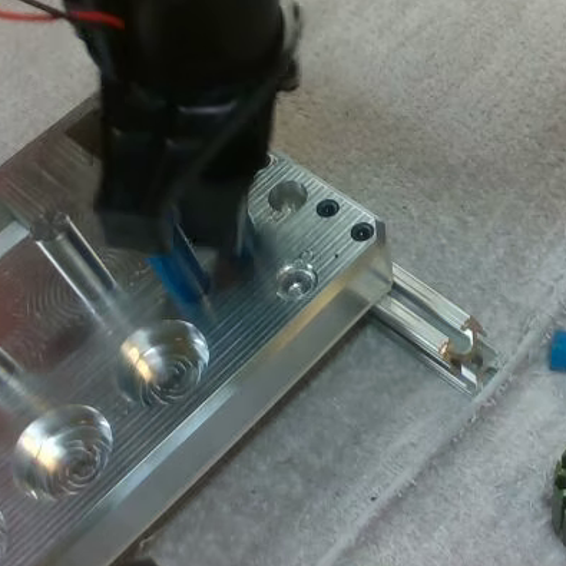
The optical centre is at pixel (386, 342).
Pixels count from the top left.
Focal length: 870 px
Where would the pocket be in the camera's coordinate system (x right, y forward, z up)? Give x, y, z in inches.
(-3.7, 14.5, -0.2)
